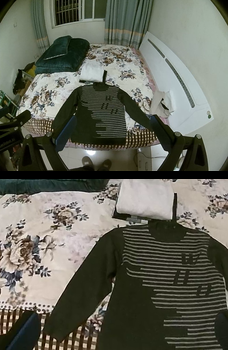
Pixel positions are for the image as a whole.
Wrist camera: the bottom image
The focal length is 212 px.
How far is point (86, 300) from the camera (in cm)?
56.8
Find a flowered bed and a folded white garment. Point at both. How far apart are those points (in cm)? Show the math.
Flowered bed: pixel (16, 236), depth ≈ 72.7 cm
Folded white garment: pixel (145, 199), depth ≈ 73.4 cm
Gap across the image ≈ 49.6 cm
Depth gap = 73.4 - 72.7 = 0.7 cm
Distance = √(gap across the image² + depth gap²) = √(49.6² + 0.7²) = 49.6 cm
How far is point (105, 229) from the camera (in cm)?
75.2
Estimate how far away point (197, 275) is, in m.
0.625
